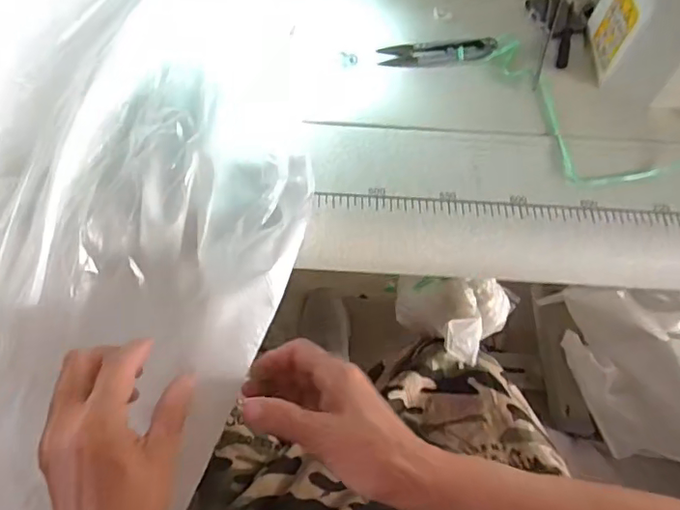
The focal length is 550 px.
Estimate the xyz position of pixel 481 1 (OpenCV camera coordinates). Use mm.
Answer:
(125, -225, 495)

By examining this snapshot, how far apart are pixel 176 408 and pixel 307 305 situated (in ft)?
2.082

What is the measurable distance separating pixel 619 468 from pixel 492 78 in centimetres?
70.1

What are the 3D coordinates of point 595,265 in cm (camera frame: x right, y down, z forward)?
(17.5, 0.7, 39.1)

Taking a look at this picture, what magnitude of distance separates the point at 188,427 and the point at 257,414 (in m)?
0.056

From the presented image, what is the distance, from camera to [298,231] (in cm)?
34.8

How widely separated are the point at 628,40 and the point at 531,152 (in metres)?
0.108

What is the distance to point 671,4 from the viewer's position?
1.236 feet

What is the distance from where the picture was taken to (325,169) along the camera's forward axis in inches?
15.45

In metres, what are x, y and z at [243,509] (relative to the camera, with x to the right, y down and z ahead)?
(-0.074, 0.195, 0.417)

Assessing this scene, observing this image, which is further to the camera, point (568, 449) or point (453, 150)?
point (568, 449)

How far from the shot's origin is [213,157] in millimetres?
368

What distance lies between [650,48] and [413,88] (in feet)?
0.547

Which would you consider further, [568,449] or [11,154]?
[568,449]

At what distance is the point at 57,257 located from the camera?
35.9cm

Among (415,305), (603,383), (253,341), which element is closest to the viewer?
(253,341)

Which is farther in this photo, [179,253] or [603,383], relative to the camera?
[603,383]

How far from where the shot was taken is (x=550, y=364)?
0.931 metres

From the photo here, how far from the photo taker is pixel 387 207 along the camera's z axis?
0.382 meters

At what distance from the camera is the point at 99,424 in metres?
0.281

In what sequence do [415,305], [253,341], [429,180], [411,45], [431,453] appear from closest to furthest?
[431,453], [253,341], [429,180], [411,45], [415,305]

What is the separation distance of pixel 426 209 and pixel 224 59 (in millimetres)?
197

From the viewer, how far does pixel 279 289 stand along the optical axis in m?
0.347
